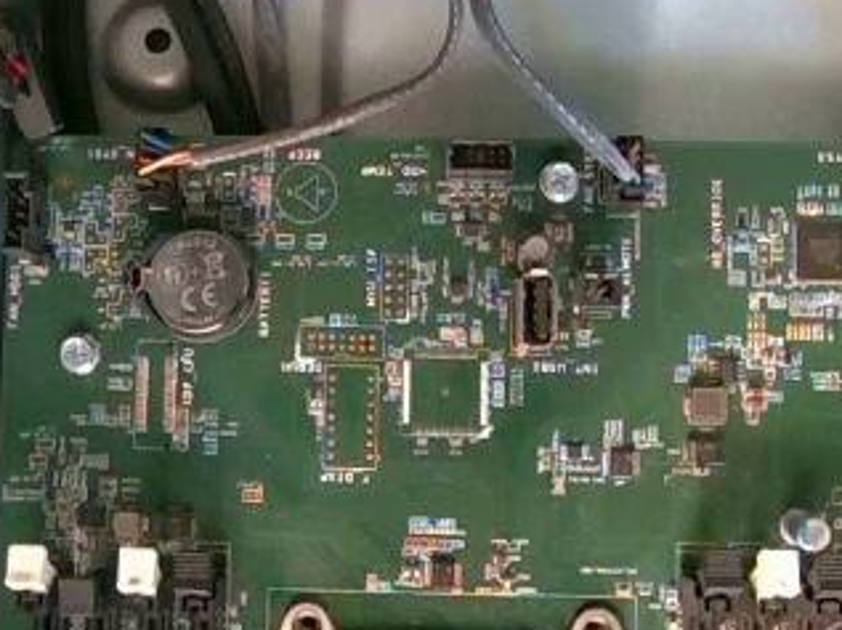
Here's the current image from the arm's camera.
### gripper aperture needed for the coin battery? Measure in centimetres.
Around 2.2 cm, I'd say.

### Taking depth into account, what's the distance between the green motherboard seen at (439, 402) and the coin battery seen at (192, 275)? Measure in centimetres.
Looks like 5.4 cm.

